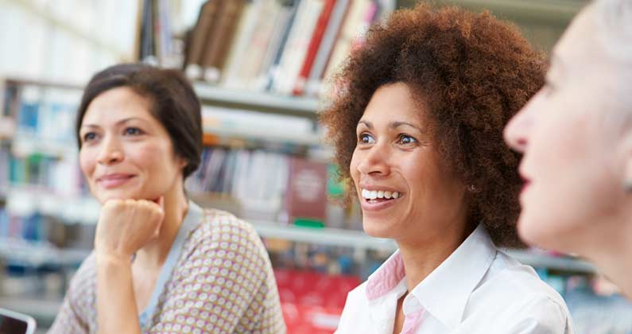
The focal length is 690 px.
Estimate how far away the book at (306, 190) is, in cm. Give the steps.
Edges: (306, 159), (304, 220)
Physical span ~ 23.1 cm
Apparent span = sqrt((306 - 304)**2 + (220 - 159)**2) = 61 px
Distance = focal length * physical span / apparent span = 690 * 23.1 / 61 = 261.3 cm
